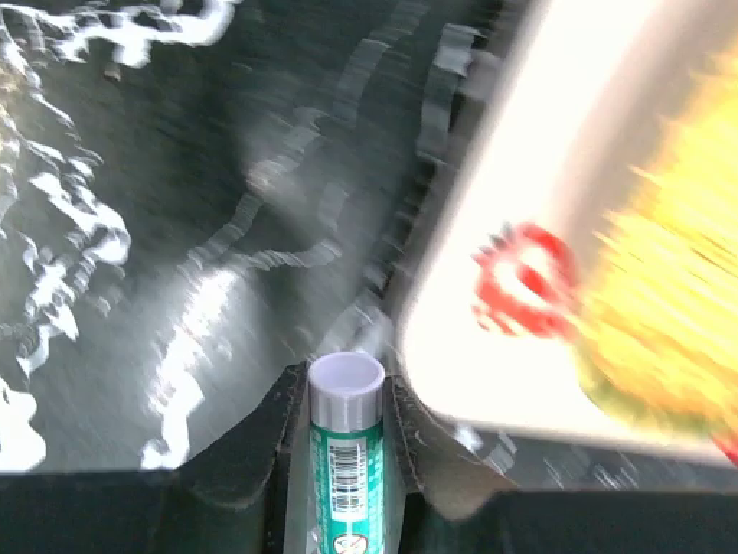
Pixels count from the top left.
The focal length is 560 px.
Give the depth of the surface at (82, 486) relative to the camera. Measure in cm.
Maybe 3.2 cm.
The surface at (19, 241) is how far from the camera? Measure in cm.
It's 15.9 cm away.
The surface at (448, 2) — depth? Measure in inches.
It's about 6.9 in away.
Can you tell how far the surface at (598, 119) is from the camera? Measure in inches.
Close to 8.0 in.
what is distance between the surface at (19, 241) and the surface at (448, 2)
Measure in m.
About 0.146 m apart.
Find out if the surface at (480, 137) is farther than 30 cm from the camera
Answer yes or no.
No.
